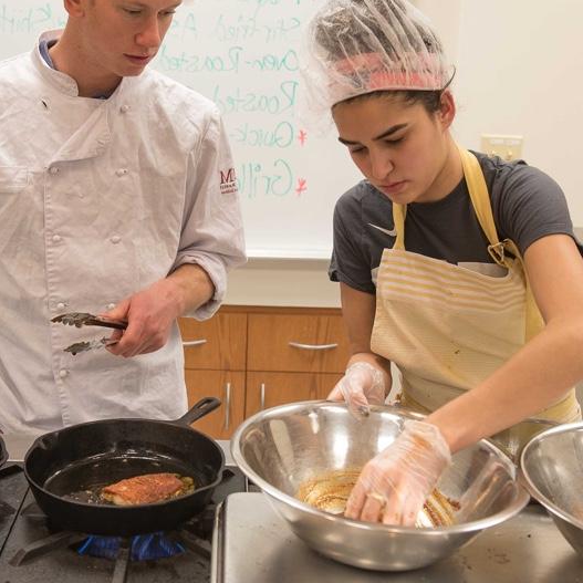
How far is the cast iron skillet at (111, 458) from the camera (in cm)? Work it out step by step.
Endpoints: (32, 494), (224, 454)
Physical size ≈ 28.7 cm
Size in pixels = sqrt((224 - 32)^2 + (494 - 454)^2) = 196 px
Focal length ≈ 720 px
Depth = focal length * physical size / size in pixels = 720 * 28.7 / 196 = 105.4 cm
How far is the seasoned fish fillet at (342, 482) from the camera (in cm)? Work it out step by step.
Endpoints: (299, 487), (458, 510)
Physical size ≈ 21.4 cm
Size in pixels = sqrt((458 - 299)^2 + (510 - 487)^2) = 161 px
Depth = focal length * physical size / size in pixels = 720 * 21.4 / 161 = 95.7 cm
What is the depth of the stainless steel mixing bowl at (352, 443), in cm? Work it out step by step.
Endpoints: (240, 426), (509, 519)
Physical size ≈ 36.2 cm
Size in pixels = sqrt((509 - 240)^2 + (519 - 426)^2) = 285 px
Depth = focal length * physical size / size in pixels = 720 * 36.2 / 285 = 91.5 cm
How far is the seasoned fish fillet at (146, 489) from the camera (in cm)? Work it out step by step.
Endpoints: (99, 497), (193, 481)
Physical size ≈ 12.7 cm
Size in pixels = sqrt((193 - 99)^2 + (497 - 481)^2) = 95 px
Depth = focal length * physical size / size in pixels = 720 * 12.7 / 95 = 96.3 cm
